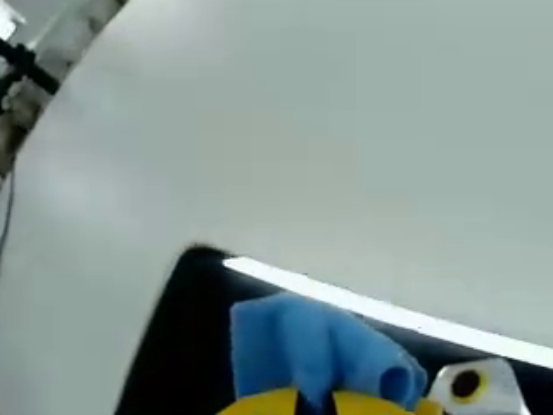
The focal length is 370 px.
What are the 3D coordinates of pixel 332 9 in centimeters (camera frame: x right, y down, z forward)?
(4.0, -15.2, 24.8)

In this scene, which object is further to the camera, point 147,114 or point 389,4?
point 147,114

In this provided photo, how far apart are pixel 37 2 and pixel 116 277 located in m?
4.723

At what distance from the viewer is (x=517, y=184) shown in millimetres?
128

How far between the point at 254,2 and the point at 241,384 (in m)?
0.328

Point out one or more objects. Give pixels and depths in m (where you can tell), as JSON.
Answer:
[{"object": "mirror", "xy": [194, 332]}, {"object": "blue cloth", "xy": [306, 346], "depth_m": 0.111}]

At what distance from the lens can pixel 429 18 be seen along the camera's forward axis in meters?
0.197

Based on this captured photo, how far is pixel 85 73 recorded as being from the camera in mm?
501

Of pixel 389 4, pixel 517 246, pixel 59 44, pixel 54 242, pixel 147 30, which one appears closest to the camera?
pixel 517 246

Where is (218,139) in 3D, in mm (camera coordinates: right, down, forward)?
(-38, -44, 233)

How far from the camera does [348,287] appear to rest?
0.145 metres

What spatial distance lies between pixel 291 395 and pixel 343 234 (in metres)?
0.079

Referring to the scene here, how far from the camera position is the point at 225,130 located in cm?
23.4

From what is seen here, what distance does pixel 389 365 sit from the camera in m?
0.096

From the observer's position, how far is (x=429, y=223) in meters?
0.141

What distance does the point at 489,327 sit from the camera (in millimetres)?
110

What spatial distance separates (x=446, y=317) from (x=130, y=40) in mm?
515

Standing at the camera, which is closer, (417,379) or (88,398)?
(417,379)
